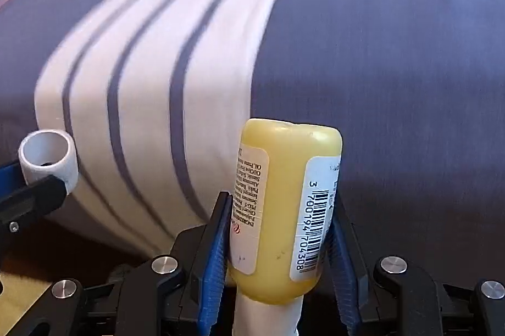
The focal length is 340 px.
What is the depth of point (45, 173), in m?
0.14
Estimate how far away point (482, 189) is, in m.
0.16
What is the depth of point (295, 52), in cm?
19.3
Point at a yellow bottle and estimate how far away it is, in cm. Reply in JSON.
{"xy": [281, 204], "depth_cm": 9.0}
